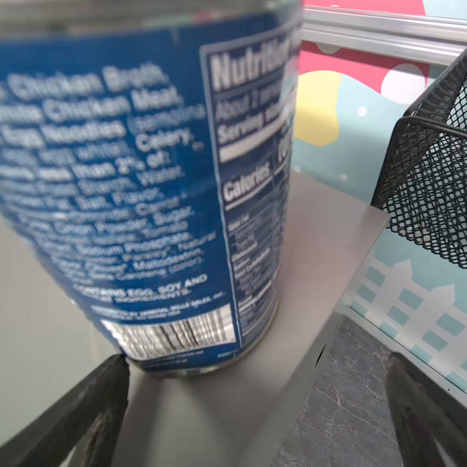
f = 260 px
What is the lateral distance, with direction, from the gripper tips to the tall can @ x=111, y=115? Left by 2 centimeters.
